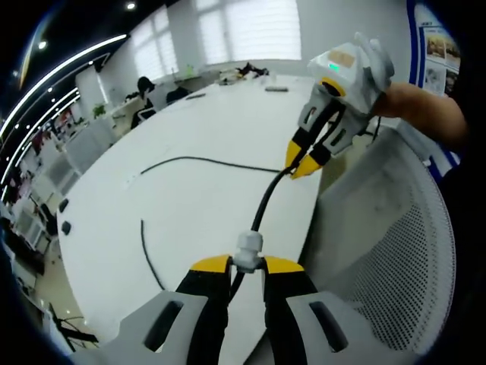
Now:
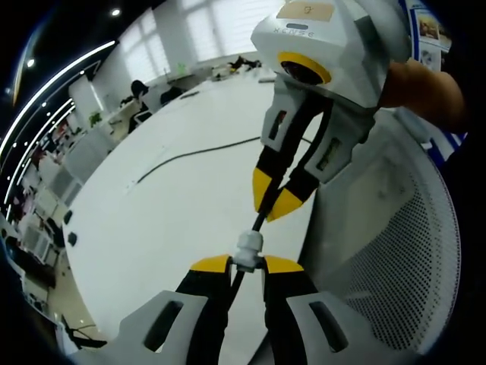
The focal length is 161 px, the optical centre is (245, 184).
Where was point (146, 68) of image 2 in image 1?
[155, 66]
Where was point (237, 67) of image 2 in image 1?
[244, 73]
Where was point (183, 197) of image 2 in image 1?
[184, 196]
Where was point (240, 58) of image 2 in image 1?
[248, 64]
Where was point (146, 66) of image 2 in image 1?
[155, 63]
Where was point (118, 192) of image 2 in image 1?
[118, 186]
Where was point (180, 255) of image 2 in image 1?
[177, 253]
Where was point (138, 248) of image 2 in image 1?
[134, 243]
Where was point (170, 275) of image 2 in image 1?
[166, 273]
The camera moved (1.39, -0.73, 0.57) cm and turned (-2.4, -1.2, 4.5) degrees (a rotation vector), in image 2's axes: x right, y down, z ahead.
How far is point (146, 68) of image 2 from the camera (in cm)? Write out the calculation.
Same point in image 1: (155, 66)
Lens distortion: too large to triangulate
Estimated depth: about 216.3 cm
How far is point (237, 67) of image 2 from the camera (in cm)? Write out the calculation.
Same point in image 1: (244, 73)
Lens distortion: too large to triangulate
Estimated depth: about 131.3 cm
